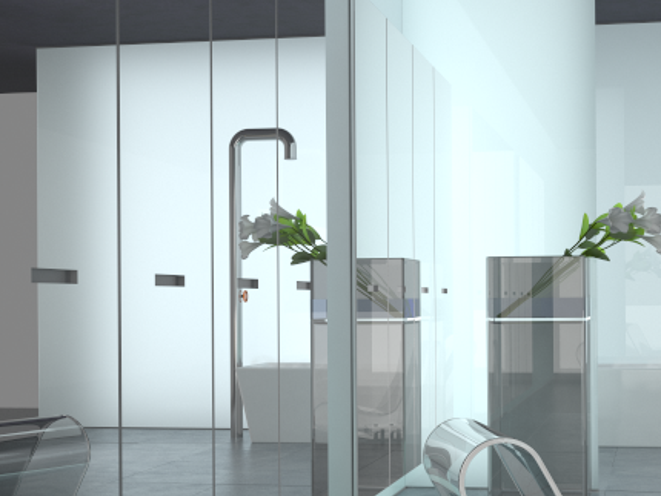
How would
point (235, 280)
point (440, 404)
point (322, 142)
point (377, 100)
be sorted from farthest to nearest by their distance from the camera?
1. point (440, 404)
2. point (377, 100)
3. point (322, 142)
4. point (235, 280)

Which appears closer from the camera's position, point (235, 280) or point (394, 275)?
point (235, 280)

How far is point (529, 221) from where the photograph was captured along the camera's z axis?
879 centimetres

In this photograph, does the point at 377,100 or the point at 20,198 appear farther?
the point at 377,100

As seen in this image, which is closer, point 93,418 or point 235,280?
point 93,418

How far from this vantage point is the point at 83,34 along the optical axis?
122 inches

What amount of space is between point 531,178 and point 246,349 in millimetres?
4894

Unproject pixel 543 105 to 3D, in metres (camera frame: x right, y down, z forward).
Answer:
(1.38, -0.93, 8.80)

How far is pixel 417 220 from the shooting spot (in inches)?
284

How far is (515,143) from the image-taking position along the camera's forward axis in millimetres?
8830

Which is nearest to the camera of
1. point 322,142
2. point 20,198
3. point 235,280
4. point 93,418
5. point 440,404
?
point 20,198

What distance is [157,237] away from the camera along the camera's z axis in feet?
11.5

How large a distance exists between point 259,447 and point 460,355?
4657 mm

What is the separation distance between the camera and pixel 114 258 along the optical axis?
3.23 metres

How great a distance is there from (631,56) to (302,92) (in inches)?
320

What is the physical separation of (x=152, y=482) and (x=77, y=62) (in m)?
1.08

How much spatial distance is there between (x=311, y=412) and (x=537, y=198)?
13.6ft

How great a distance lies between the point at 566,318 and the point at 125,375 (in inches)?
197

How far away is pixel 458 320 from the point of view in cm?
887

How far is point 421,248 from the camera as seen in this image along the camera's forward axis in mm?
7335

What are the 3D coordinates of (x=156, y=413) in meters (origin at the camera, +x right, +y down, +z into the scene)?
(-0.44, 0.42, 3.47)

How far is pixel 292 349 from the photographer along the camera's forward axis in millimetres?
4747

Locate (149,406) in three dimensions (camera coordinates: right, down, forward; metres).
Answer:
(-0.45, 0.40, 3.43)
